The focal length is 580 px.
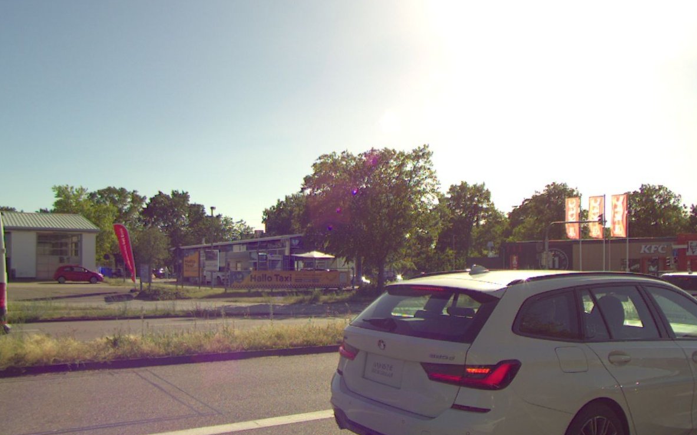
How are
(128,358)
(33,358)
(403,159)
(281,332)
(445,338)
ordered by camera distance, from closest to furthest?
(445,338)
(33,358)
(128,358)
(281,332)
(403,159)

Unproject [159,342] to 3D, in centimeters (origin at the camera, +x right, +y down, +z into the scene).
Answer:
(-291, 185, 860)

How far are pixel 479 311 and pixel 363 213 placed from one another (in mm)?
26866

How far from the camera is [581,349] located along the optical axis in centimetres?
375

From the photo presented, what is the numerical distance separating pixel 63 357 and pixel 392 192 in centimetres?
2925

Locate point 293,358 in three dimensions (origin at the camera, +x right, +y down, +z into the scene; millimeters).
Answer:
(-851, 2108, 8856)

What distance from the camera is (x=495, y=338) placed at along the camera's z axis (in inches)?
138

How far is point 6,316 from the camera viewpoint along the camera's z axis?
31.5 feet

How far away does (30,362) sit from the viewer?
286 inches

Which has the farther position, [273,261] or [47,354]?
[273,261]

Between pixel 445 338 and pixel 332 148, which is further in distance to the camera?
pixel 332 148

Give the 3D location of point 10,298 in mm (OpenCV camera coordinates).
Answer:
(-5936, 1344, 9699)

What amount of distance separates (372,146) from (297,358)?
25.5m

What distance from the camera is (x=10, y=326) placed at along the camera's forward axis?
964 cm

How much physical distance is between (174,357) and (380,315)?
5476 mm

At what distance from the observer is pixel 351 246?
31143mm

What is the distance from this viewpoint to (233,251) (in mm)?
51192

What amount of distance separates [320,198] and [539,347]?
98.9 ft

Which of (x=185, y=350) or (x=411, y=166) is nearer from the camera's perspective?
(x=185, y=350)

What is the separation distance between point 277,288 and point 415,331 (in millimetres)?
30845

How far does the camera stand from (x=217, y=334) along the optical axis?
30.7 ft

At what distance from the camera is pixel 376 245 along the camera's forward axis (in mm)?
31776

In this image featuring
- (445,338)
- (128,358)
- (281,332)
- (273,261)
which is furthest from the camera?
(273,261)
